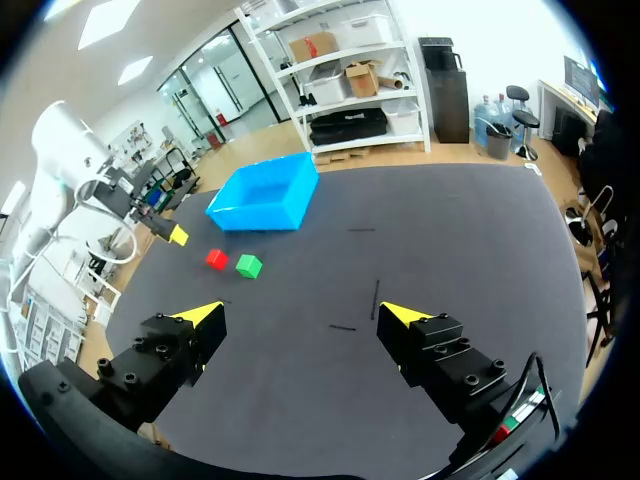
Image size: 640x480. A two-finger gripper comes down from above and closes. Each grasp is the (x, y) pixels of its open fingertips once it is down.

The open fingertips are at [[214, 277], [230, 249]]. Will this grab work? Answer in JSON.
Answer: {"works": true}

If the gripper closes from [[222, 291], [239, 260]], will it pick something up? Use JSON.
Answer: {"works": false, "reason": "misses"}

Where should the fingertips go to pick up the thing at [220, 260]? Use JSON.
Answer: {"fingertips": [[210, 274], [229, 249]]}

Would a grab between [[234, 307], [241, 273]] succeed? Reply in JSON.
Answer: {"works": false, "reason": "finger_hits_object"}

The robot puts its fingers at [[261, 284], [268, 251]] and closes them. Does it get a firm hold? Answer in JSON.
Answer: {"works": false, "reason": "slips"}

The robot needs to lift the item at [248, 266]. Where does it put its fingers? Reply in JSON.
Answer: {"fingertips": [[245, 286], [258, 253]]}

